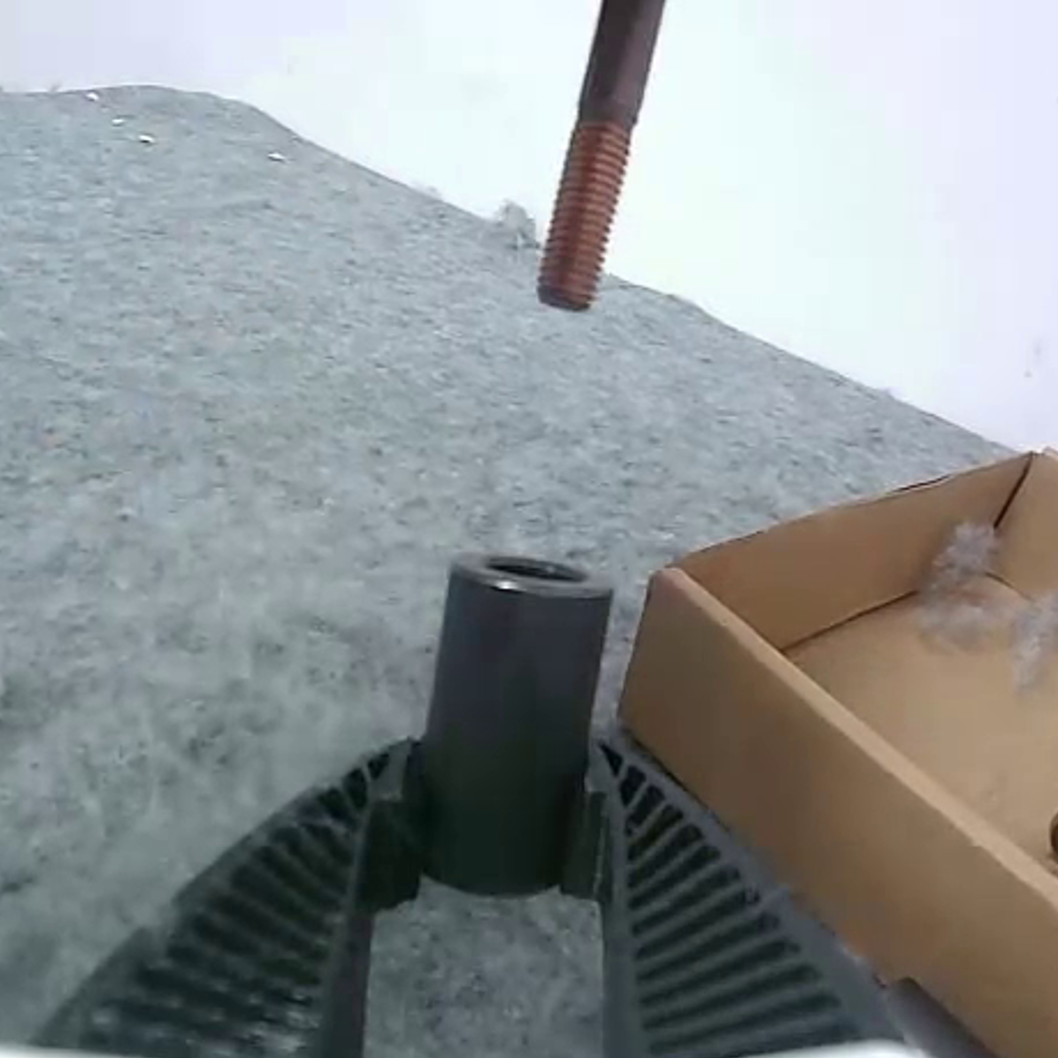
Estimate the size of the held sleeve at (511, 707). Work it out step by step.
True size: about 4.0 cm
Edge pixels: (483, 892), (534, 560)
Size in the image = sqrt((534 - 483)^2 + (892 - 560)^2) = 336 px
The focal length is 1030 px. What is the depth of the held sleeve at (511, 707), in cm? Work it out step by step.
Depth = focal length * true size / size in the image = 1030 * 4.0 / 336 = 12.3 cm
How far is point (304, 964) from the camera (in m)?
0.088
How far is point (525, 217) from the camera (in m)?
0.525
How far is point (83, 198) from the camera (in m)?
0.436
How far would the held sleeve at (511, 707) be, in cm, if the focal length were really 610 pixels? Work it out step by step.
Depth = focal length * true size / size in the image = 610 * 4.0 / 336 = 7.3 cm
